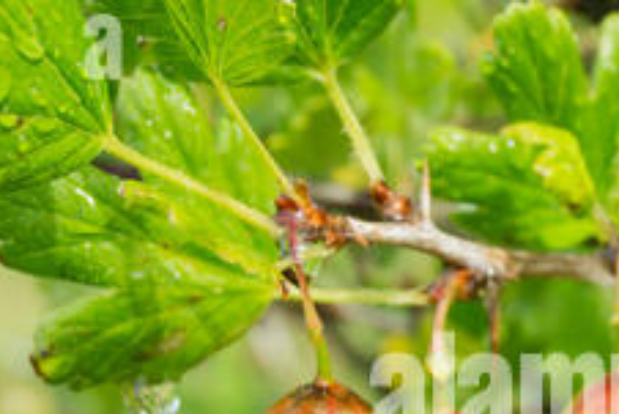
1. Hey, which is nearer the camera, the point at <584, 322> or the point at <135, 15>? Answer in JSON.
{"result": "point at <135, 15>"}
2. How far apart, point to point, are the point at <135, 15> and the green leaf at <143, 248> in cm? Answer in JSON.
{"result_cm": 1.9}
3. What's the z-distance of the green leaf at <143, 248> from the camera in cm? Answer in JSON.
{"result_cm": 16.6}
4. Please tell me the depth of the point at <132, 53> as seen from the camera. Give it in cm. Answer in JSON.
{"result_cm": 17.6}
5. Work out how far the point at <475, 283> is from the point at <132, 53>. Give it in cm. Answer in JSON.
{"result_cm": 3.7}
